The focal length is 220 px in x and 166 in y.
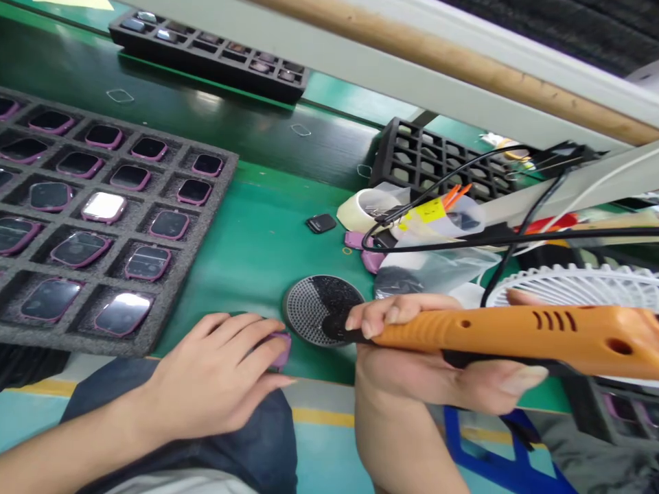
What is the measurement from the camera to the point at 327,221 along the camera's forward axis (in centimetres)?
37.4

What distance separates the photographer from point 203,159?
277 mm

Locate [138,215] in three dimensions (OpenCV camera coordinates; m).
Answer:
(-0.218, -0.049, 0.198)

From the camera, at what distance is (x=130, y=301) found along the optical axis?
0.544 feet

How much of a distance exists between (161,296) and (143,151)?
0.849 feet

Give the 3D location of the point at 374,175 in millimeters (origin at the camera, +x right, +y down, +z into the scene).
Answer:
(85, -197, 502)

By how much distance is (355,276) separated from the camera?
37.3cm

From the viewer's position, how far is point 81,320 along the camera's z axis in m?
0.147

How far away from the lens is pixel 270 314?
0.279 metres

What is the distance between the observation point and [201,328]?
19.8 centimetres

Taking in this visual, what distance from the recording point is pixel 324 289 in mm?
316

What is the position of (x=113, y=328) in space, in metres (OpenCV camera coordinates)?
(-0.193, 0.102, 0.152)

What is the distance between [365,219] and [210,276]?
0.843ft

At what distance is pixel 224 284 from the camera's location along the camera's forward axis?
26.5 cm
